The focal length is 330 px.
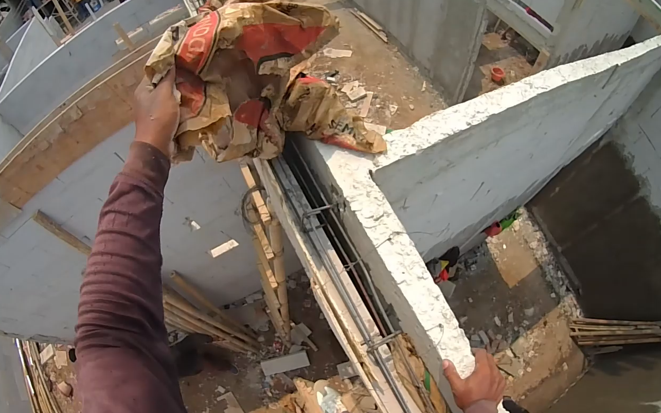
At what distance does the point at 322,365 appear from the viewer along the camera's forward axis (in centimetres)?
414.1

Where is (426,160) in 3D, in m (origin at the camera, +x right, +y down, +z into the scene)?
(0.238, -0.113, 0.780)

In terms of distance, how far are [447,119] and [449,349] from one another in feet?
1.723

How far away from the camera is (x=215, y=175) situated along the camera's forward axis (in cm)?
191.2

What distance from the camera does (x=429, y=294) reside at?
59.5 cm

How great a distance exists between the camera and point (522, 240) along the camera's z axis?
4747 millimetres

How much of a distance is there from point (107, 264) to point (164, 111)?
0.191m

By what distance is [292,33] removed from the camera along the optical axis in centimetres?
52.9

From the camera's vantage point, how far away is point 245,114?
0.676 metres

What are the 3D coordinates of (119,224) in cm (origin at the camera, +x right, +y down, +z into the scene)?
(-23.2, 1.9, 30.5)

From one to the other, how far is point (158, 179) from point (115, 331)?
7.29 inches

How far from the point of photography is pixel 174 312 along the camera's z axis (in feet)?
8.737

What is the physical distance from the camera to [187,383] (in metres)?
4.143

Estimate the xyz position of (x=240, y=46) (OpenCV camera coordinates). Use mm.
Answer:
(-138, -250, 450)

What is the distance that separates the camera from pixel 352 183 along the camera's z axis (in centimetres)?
69.1

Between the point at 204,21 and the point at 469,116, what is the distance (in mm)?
643

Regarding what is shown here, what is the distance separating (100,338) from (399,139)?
683mm

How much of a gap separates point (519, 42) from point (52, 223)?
1054.5cm
